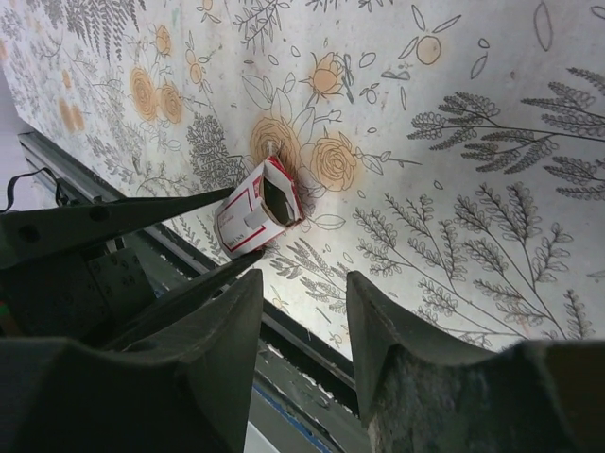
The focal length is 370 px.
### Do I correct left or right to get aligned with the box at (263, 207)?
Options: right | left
left

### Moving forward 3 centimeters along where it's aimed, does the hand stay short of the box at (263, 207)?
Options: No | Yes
Yes

